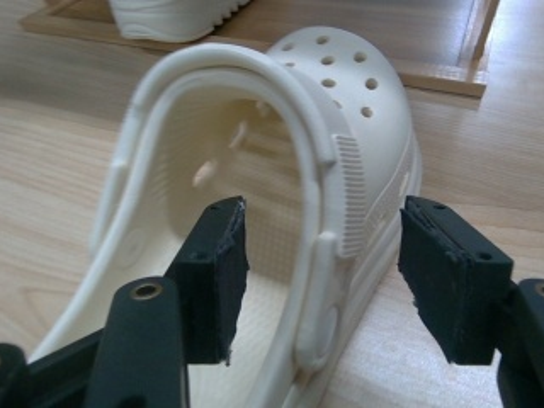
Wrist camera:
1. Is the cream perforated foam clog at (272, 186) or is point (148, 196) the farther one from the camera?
The cream perforated foam clog at (272, 186)
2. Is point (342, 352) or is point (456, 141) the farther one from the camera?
Point (456, 141)
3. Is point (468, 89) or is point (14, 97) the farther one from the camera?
Point (14, 97)
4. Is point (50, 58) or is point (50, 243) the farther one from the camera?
Point (50, 58)
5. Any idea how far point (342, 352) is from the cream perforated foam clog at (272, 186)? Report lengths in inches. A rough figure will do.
4 in
